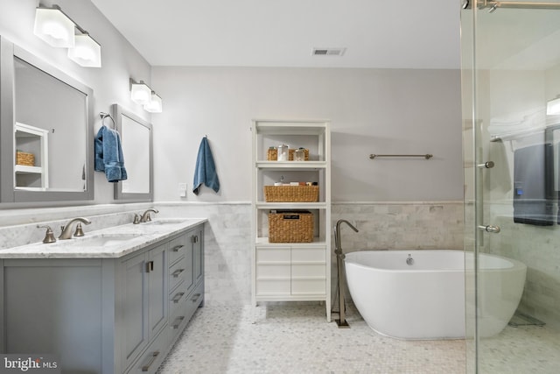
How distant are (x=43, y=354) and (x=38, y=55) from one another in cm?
151

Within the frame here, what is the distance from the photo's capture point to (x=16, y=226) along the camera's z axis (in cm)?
139

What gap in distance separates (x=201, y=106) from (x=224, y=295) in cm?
196

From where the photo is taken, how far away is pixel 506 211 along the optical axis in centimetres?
117

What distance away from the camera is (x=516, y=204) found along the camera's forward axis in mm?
1146

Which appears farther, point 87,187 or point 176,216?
point 176,216

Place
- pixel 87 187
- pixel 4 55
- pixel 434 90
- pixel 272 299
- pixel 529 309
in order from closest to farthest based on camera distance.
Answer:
pixel 529 309, pixel 4 55, pixel 87 187, pixel 272 299, pixel 434 90

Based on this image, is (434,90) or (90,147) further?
(434,90)

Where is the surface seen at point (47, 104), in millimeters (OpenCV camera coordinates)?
(-1306, -463, 1611)

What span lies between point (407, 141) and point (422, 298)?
5.25 feet

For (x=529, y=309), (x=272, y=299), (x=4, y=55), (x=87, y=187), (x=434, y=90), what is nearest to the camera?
(x=529, y=309)

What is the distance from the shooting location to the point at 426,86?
305cm

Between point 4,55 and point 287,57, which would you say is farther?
point 287,57

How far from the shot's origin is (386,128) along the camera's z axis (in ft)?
9.93

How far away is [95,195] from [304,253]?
1710 millimetres

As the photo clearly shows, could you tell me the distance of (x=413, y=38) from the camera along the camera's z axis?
2.46m

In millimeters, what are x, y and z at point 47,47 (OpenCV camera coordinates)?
(-1324, -793, 1633)

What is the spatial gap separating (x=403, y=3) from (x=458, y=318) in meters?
2.35

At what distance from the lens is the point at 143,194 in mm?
2711

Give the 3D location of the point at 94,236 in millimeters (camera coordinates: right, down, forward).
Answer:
(-1153, 304, 1776)

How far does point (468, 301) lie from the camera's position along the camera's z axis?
124 centimetres

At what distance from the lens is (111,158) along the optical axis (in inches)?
80.8

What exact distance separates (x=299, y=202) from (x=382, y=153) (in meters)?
1.13
